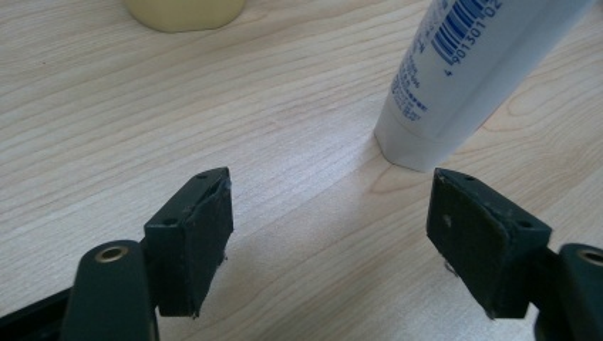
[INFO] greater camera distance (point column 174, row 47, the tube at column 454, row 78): point column 174, row 47
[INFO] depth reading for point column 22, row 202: 11.7 centimetres
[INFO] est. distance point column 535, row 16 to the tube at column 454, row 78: 2.5 centimetres
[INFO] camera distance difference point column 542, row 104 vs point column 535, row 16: 10.1 centimetres
